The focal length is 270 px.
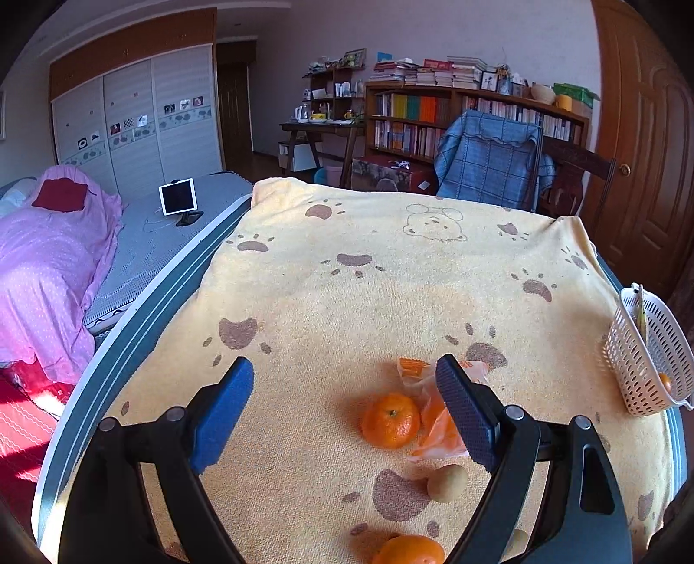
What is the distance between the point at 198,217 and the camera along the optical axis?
1.28 metres

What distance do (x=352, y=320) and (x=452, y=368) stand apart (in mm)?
160

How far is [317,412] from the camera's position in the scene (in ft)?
0.61

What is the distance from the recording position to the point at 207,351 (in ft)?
0.73

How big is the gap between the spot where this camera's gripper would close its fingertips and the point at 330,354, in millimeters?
100

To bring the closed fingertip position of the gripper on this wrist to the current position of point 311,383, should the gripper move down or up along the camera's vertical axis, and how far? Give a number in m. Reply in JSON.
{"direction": "down", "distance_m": 0.044}

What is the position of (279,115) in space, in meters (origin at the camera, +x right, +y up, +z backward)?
(-1.040, 2.701, -3.517)

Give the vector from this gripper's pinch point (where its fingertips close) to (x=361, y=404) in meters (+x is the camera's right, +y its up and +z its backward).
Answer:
(0.013, -0.056, -0.062)

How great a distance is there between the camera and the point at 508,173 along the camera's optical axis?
3.420ft

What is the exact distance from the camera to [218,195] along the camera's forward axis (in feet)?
5.22

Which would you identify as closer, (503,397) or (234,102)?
(503,397)

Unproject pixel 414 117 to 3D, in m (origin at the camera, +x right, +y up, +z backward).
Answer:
(0.498, 1.215, -1.599)

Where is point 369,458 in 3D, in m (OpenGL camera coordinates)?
(0.018, -0.121, -0.159)

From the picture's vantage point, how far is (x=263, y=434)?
0.17 metres

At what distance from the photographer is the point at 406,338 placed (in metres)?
0.24

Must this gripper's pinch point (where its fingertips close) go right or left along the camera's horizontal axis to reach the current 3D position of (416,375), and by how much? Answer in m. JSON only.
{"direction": "right", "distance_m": 0.054}

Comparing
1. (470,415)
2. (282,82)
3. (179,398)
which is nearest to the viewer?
(470,415)

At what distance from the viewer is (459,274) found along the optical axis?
30.2 cm

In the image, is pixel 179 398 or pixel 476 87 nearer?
pixel 179 398

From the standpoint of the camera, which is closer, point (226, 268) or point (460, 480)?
point (460, 480)

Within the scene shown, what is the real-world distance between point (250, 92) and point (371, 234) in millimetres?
5809

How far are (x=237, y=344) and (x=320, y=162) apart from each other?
316.1 cm

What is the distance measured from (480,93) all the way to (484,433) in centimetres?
168.1

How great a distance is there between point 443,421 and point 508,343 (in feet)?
0.46

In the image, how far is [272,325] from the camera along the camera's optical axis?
0.822ft

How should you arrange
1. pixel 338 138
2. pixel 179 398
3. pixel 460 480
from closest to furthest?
pixel 460 480 < pixel 179 398 < pixel 338 138

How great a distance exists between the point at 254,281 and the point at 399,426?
0.728 ft
